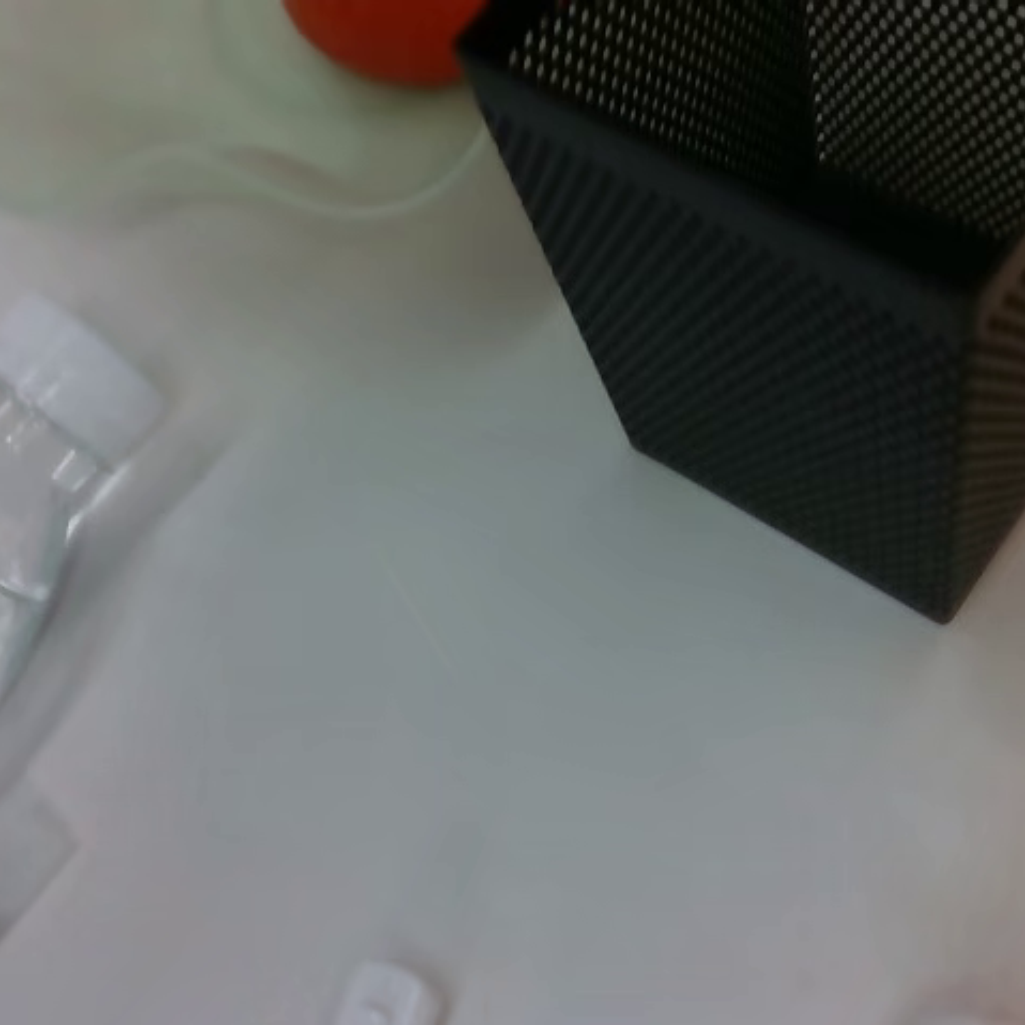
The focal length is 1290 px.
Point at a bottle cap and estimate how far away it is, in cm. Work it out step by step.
Pixel: (67, 377)
Endpoints: (44, 414), (106, 340)
Size in pixels = sqrt((106 - 44)^2 + (414 - 340)^2) = 97 px
Real size ≈ 2.1 cm
Distance = focal length * real size / size in pixels = 1290 * 2.1 / 97 = 27.9 cm
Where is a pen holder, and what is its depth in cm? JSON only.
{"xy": [816, 324], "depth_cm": 16.6}
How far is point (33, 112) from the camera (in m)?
0.325
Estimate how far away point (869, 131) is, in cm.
24.4
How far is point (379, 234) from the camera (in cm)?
29.0
